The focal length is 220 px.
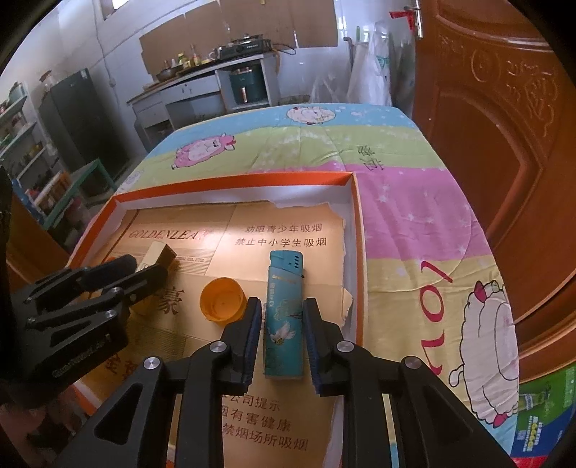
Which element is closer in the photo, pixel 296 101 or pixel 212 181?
pixel 212 181

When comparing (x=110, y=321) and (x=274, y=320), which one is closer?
(x=110, y=321)

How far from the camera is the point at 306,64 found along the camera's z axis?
4.356ft

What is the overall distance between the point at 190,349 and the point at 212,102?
1954 millimetres

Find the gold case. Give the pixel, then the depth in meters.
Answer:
[158,254], 0.158 meters

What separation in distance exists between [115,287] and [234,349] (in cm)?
8.7

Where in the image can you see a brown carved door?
(504,144)

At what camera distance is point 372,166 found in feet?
0.744

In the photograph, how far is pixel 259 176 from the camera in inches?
7.32

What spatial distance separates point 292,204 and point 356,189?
0.205ft

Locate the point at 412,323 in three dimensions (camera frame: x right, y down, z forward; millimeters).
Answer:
(83, 50, 121)

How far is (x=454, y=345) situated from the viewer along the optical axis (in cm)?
10.4

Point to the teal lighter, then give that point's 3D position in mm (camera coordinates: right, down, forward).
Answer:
(284,313), at (0, 39, 124)

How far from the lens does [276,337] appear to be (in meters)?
0.117

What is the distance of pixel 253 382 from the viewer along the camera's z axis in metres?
0.114

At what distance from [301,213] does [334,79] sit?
1.308 meters

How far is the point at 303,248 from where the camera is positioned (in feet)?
0.538

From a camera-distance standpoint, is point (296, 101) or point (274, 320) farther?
point (296, 101)

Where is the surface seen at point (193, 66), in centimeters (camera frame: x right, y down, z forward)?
(-78.3, -156.2, 132.5)

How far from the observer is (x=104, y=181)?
179.9 centimetres

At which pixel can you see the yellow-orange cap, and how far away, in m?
(222, 301), 0.142 m
